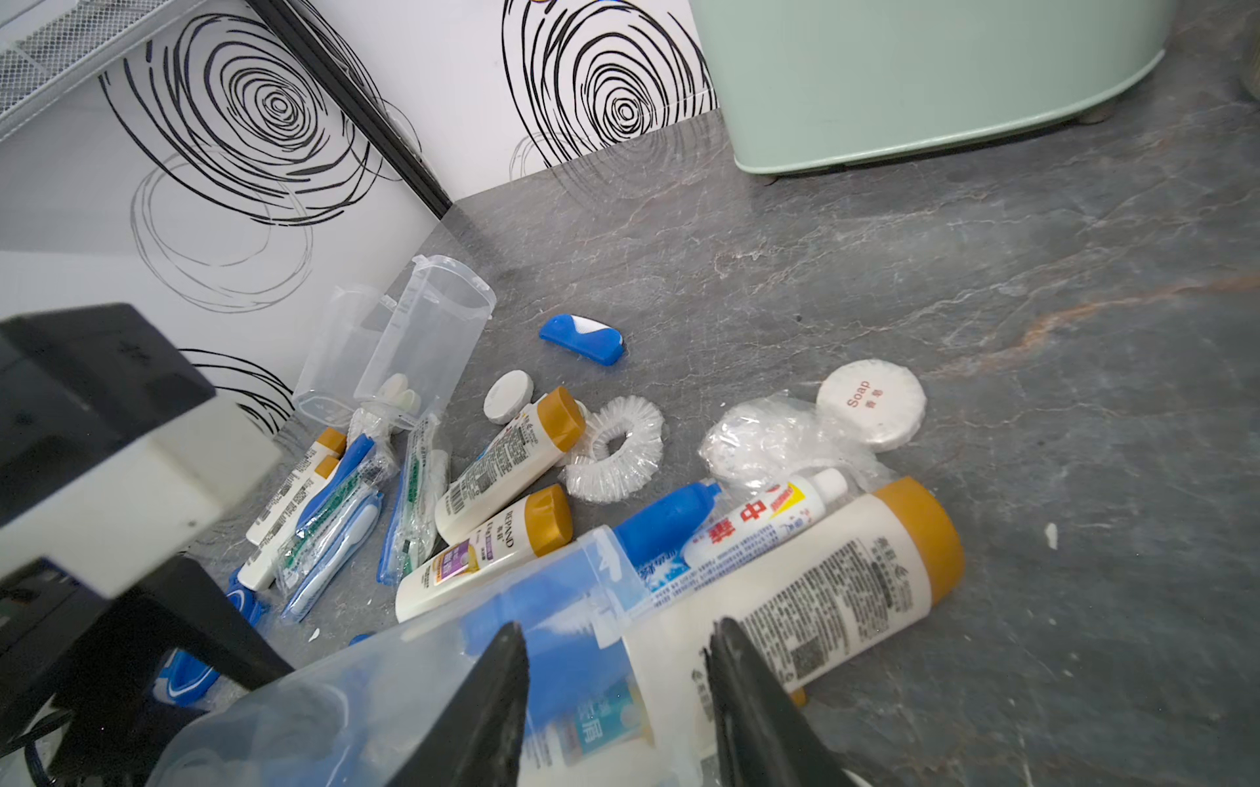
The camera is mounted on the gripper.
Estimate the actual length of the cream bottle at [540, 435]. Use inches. 4.8
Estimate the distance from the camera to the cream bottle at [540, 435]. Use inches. 10.8
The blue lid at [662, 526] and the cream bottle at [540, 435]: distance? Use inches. 4.4
